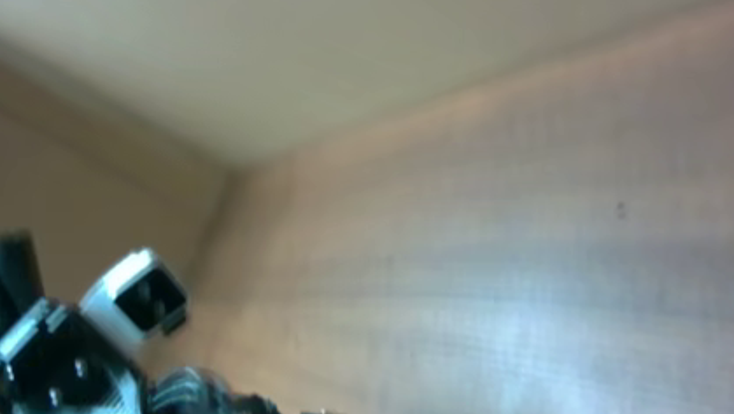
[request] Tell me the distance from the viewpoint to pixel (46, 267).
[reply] 91.3 cm.
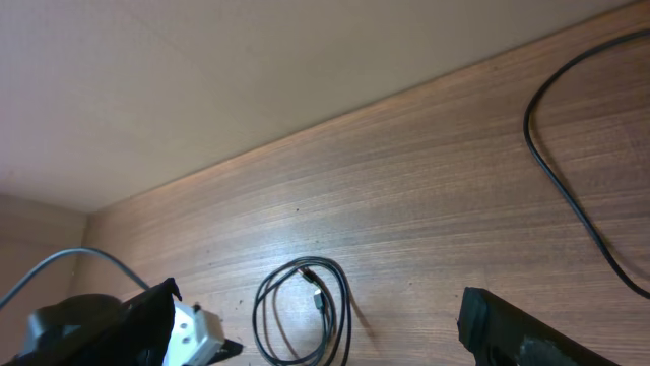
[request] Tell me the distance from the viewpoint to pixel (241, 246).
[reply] 62.3 cm.
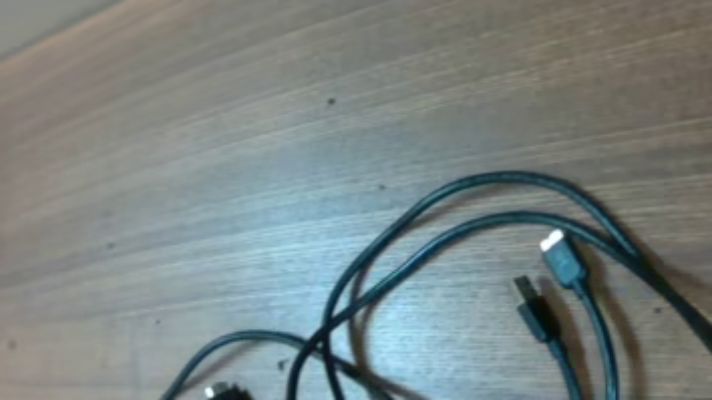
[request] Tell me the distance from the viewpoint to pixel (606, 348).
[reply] 27.6 cm.
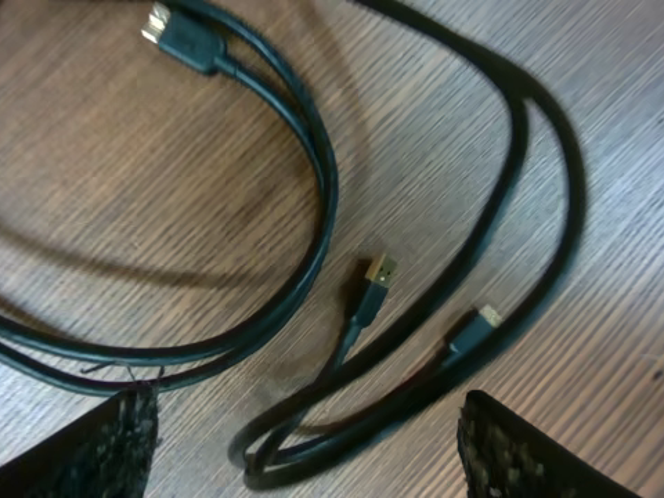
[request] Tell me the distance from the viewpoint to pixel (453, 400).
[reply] 21.4 cm.
